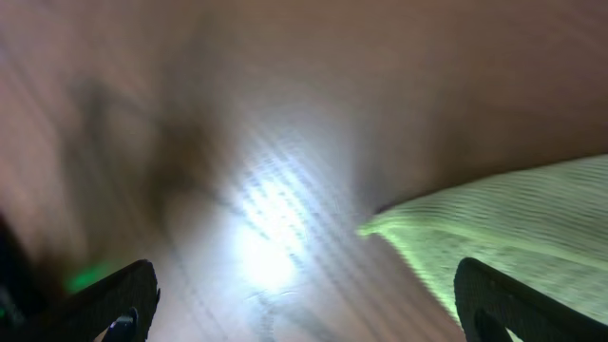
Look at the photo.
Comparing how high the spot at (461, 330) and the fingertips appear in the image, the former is lower.
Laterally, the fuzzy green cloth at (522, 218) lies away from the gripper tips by 4 inches to the right.
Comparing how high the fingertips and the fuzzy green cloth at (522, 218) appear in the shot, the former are lower.
